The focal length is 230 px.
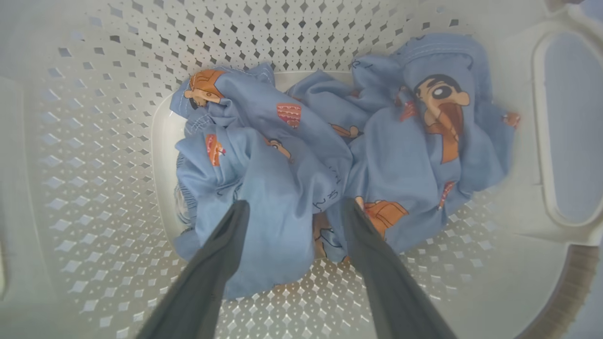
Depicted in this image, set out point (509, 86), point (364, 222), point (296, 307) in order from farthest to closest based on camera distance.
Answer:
point (296, 307), point (509, 86), point (364, 222)

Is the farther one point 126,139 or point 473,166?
point 126,139

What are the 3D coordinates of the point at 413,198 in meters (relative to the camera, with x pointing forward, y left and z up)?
(0.139, -0.068, -0.021)

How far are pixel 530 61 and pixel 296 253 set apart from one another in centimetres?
16.0

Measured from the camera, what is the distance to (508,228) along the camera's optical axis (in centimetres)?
13.1

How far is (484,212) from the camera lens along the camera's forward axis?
147mm

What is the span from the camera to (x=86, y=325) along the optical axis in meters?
0.118

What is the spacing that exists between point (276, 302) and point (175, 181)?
0.440ft

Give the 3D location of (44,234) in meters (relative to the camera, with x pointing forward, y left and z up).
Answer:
(0.114, 0.132, -0.037)

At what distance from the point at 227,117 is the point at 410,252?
17.6cm

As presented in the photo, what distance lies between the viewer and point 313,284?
181 millimetres

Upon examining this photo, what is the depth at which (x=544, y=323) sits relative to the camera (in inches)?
3.88

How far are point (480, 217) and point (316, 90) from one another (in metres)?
0.148

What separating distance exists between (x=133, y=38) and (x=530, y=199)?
9.81 inches

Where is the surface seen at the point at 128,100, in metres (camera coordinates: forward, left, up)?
(0.171, 0.127, 0.047)

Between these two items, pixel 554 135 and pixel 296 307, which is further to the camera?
pixel 296 307

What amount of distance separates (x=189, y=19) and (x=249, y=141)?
3.43 inches

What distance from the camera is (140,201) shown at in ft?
0.587

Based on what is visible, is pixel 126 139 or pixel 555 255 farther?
pixel 126 139

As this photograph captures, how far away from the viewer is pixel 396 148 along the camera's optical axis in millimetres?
129

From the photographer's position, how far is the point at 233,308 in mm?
162

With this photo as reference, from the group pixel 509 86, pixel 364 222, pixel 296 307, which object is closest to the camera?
pixel 364 222

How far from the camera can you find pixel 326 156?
0.153 metres
